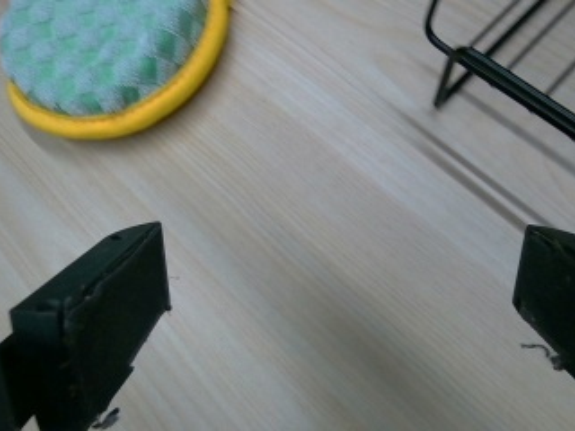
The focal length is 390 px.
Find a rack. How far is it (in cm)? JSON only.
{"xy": [475, 58], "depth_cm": 14.5}
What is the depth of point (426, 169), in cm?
18.1
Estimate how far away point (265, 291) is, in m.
0.171
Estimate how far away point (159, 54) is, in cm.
17.9
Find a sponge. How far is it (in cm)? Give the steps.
Pixel: (106, 60)
Endpoints: (4, 70), (211, 70)
Span in pixels = 211 - 4 = 207 px
True span ≈ 9.8 cm
Distance from the camera = focal length · true span / span in pixels = 390 · 9.8 / 207 = 18.5 cm
